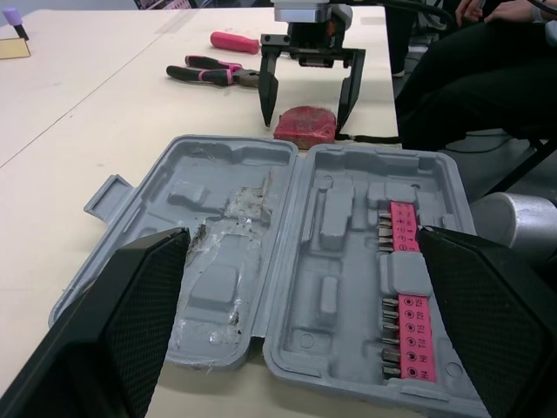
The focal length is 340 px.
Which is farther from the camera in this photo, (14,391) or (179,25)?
(179,25)

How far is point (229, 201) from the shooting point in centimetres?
27.4

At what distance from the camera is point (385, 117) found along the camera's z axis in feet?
1.225

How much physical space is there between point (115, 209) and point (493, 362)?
9.78 inches

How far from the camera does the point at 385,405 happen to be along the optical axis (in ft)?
0.530

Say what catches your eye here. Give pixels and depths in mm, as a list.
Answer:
- seated person (470, 78): 857 mm

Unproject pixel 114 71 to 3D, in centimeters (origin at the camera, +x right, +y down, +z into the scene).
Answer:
(-24.1, -20.9, 50.7)

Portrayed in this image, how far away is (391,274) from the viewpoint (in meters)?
0.206

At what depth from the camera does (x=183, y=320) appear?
204 millimetres

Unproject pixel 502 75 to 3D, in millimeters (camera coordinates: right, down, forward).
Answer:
(561, -340, 836)

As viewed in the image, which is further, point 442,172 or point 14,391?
point 442,172

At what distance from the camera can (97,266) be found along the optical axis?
0.734 feet

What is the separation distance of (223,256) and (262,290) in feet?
0.150

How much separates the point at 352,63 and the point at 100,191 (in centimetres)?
25.7

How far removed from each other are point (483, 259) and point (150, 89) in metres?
0.472

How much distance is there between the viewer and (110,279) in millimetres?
65

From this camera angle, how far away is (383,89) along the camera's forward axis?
1.380 feet

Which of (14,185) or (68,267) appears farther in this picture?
(14,185)
